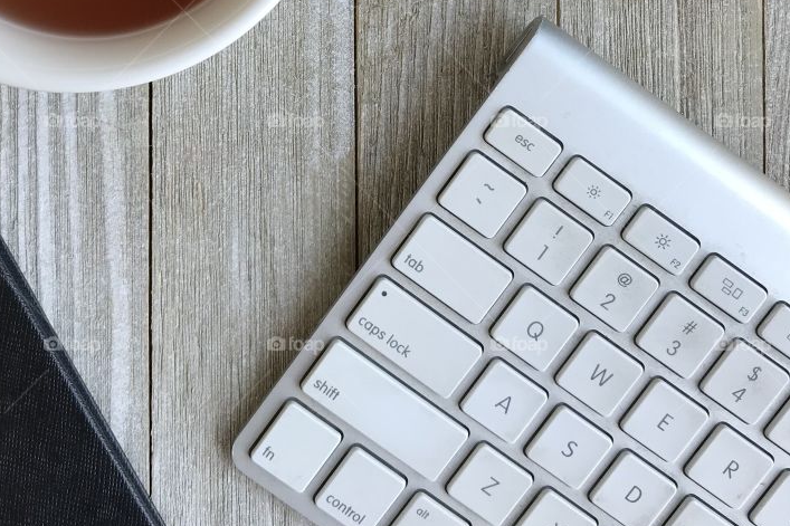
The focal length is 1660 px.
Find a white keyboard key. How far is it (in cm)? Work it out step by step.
Position in the image: (384, 409)
Edges: (317, 363), (451, 458)
Apparent span = √((451 - 317)² + (458 - 363)²) = 164 px
Physical span ≈ 4.0 cm
Distance from the camera = focal length × physical span / apparent span = 1660 × 4.0 / 164 = 40.5 cm
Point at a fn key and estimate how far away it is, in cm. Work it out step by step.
Position in the image: (295, 447)
Edges: (272, 474), (320, 418)
Apparent span = √((320 - 272)² + (474 - 418)²) = 74 px
Physical span ≈ 1.8 cm
Distance from the camera = focal length × physical span / apparent span = 1660 × 1.8 / 74 = 40.4 cm
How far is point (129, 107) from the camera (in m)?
0.42
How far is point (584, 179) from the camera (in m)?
0.40
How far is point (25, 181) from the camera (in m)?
0.42
